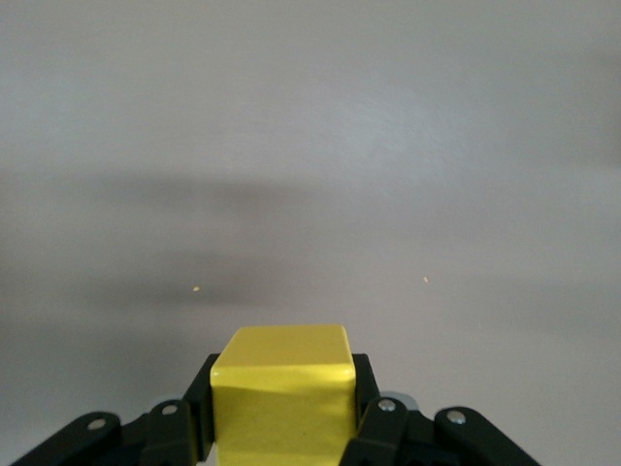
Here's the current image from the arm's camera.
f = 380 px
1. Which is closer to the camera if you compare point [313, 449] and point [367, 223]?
The closer one is point [313, 449].
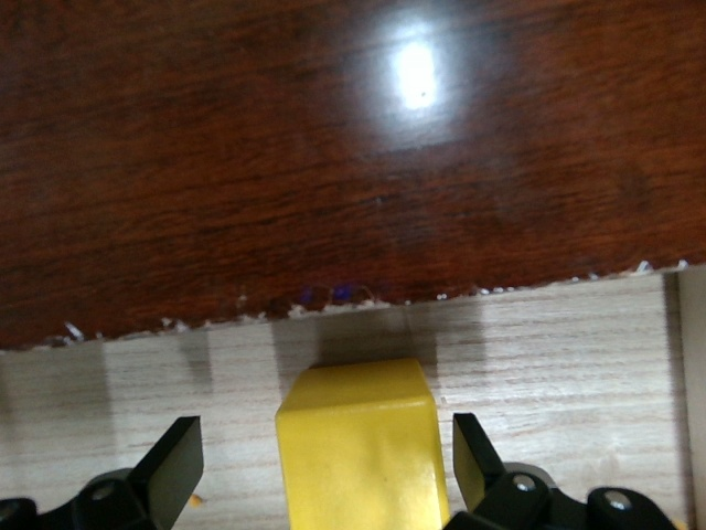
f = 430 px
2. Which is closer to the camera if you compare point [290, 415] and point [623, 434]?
The closer one is point [290, 415].
